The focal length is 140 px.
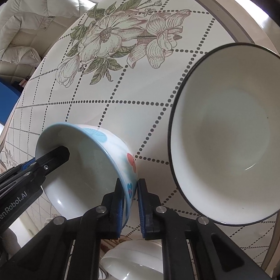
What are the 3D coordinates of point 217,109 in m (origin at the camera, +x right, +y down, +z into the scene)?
(0.071, -0.028, 0.109)

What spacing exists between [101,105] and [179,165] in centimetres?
11.2

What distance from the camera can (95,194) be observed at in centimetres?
15.8

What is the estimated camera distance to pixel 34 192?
6.9cm

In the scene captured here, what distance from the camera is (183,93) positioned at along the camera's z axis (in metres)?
0.07

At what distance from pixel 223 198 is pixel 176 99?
0.255ft

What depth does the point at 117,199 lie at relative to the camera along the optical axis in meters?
0.09

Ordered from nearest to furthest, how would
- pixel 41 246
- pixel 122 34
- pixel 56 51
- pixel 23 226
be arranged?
pixel 41 246 < pixel 122 34 < pixel 56 51 < pixel 23 226

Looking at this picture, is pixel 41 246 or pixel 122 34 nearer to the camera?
pixel 41 246

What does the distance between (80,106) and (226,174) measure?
0.18 meters

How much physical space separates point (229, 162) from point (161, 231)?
95 mm

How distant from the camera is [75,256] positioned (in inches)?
1.46

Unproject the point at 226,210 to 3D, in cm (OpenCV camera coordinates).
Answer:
(6.1, 4.7, 7.3)

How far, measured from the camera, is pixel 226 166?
0.11 metres

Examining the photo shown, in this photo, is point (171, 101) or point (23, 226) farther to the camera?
point (23, 226)

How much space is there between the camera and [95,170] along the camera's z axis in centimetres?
15.7

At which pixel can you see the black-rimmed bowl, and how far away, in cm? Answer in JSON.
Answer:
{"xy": [240, 134], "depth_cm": 10.4}

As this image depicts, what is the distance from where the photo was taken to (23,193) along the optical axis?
0.192 ft
